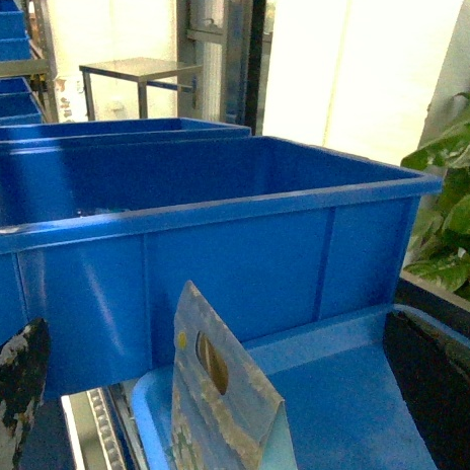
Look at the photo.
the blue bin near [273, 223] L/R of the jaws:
right
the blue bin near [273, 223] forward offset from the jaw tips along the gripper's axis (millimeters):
250
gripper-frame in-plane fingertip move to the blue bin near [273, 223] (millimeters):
72 to the right, 109 down
